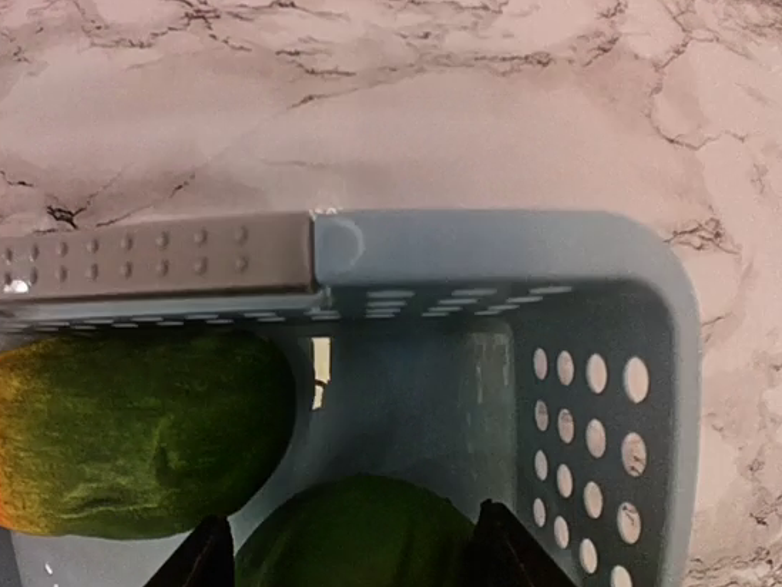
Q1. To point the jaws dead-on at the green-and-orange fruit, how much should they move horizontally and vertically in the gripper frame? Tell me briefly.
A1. 0.054 metres left and 0.015 metres up, then it's aligned.

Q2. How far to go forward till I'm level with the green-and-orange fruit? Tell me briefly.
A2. Around 0.016 metres forward.

